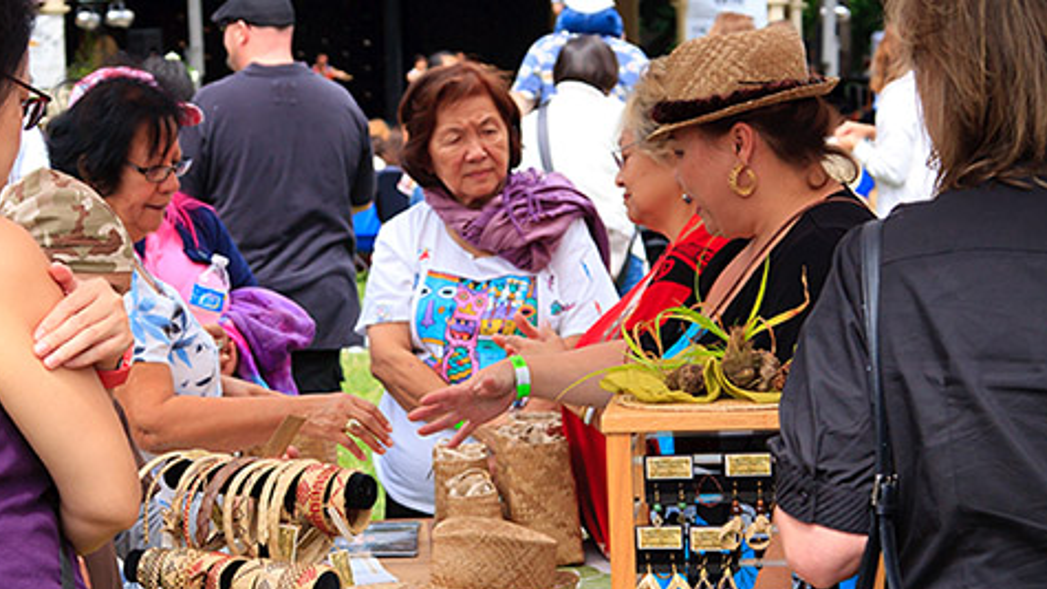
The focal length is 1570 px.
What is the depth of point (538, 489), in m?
3.547
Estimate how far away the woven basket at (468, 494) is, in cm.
349.2
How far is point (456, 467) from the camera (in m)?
3.588
